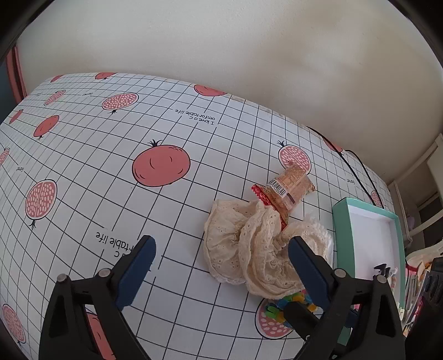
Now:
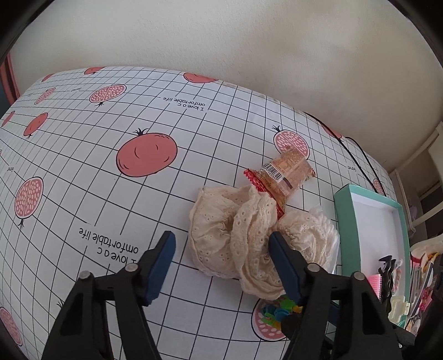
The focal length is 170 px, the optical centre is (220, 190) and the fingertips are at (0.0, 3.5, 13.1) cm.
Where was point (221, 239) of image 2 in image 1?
[232, 249]
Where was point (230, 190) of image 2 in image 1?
[240, 204]
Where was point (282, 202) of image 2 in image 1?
[286, 216]
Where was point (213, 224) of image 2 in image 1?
[225, 235]
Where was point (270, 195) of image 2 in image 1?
[274, 208]
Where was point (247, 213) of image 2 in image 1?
[252, 226]
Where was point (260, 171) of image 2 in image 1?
[266, 187]
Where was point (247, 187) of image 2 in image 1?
[255, 201]
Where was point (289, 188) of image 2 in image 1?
[292, 203]
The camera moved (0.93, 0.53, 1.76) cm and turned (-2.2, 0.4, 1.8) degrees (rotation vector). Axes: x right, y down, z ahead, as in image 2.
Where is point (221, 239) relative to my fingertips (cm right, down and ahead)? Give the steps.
Same point in image 1: (232, 249)
Lens distortion: small
Without the rotation = (232, 249) rotated by (2.2, -0.4, -1.8) degrees = (232, 241)
Disparity in x = 232 − 221 = 11 px
Pixels from centre = 232 − 220 = 12 px
Depth = (focal length × move right − pixels from centre × move ahead) ÷ disparity = (170 × 0.93 − 12 × 1.76) ÷ 11 = (158.1 − 21.12) ÷ 11 = 136.98 ÷ 11 = 12.5 cm
Right of the camera = (x − centre x) × depth ÷ focal length = (221 − 220) × 12.5 ÷ 170 = 0.1 cm
Down from the camera = (y − centre y) × depth ÷ focal length = (239 − 190) × 12.5 ÷ 170 = 3.6 cm
Offset = (right, down, depth) − fingertips = (0.1, 3.6, 12.5) − (0.0, 3.5, 13.1) = (0.1, 0.1, -0.6) cm
Would the fingertips close on that exact spot? yes
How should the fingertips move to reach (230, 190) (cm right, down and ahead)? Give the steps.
Same point in image 1: (240, 204)
Lens distortion: small
Without the rotation = (240, 204) rotated by (2.2, -0.4, -1.8) degrees = (239, 197)
Disparity in x = 239 − 230 = 9 px, too small to triangulate
Depth by eye ≈ 15.8 cm
Right of the camera = (x − centre x) × depth ÷ focal length = (230 − 220) × 15.8 ÷ 170 = 0.9 cm
Down from the camera = (y − centre y) × depth ÷ focal length = (190 − 190) × 15.8 ÷ 170 = 0.0 cm
Offset = (right, down, depth) − fingertips = (0.9, 0.0, 15.8) − (0.0, 3.5, 13.1) = (0.9, -3.5, 2.7) cm
Would the fingertips close on that exact spot? no
